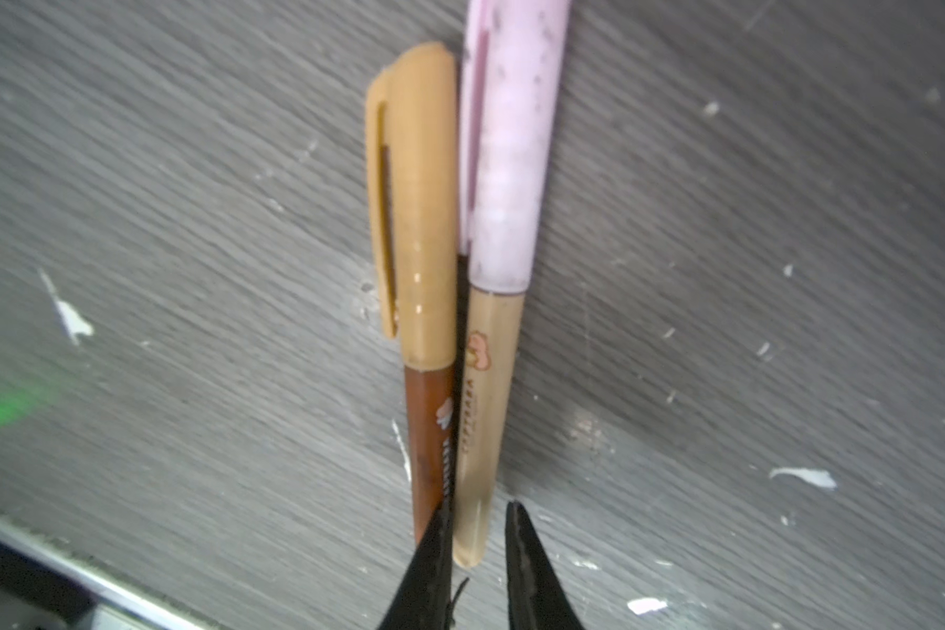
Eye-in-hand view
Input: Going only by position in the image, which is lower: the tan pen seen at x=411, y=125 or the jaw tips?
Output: The jaw tips are lower in the image.
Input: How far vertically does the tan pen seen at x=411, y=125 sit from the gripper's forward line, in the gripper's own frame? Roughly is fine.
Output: Moving 0.09 m up aligns it.
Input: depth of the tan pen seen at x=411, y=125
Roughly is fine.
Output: 0.06 m, roughly.
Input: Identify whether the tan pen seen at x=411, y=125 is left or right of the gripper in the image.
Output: I'm going with left.
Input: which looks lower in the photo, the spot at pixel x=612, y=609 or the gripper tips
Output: The spot at pixel x=612, y=609 is lower in the photo.
